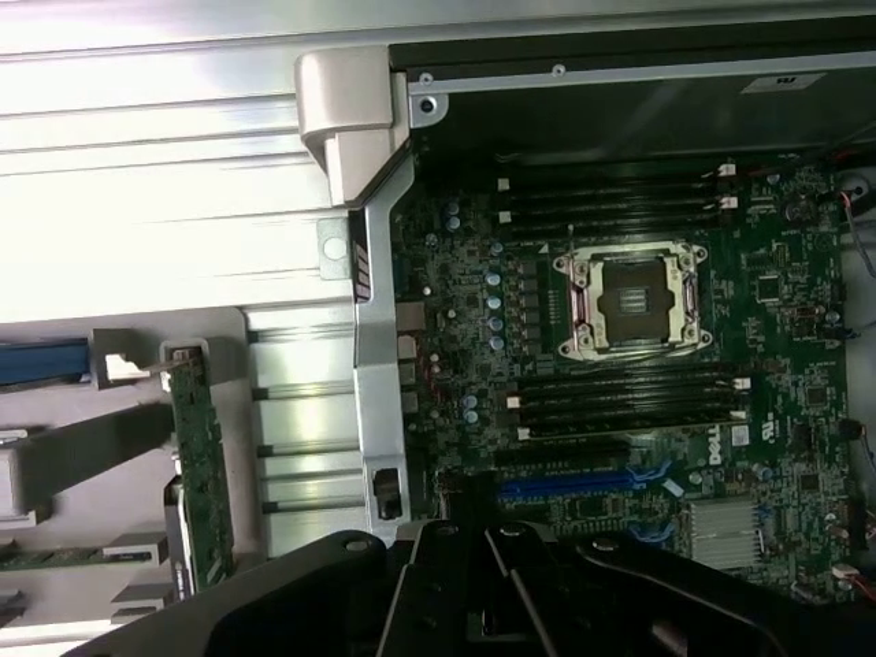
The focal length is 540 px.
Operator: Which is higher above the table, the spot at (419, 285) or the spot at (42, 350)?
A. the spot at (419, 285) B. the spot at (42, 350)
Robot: B
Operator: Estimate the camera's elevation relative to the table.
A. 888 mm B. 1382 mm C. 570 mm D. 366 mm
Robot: D
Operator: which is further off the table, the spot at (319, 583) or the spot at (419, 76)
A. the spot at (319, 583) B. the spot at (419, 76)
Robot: A
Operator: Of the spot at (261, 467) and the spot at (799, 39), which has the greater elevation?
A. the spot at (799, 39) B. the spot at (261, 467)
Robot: A
